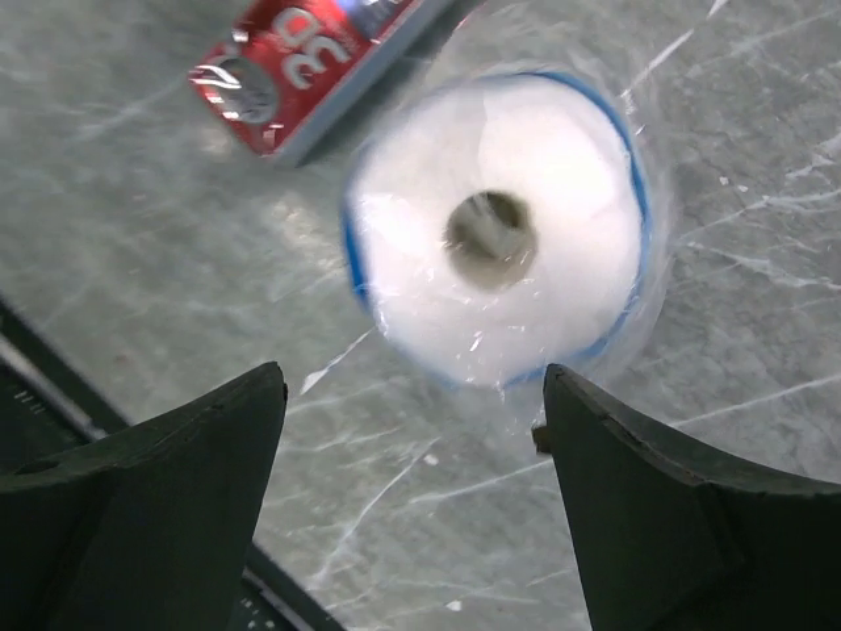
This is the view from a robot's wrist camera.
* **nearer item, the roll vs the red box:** the roll
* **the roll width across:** 10.8 cm
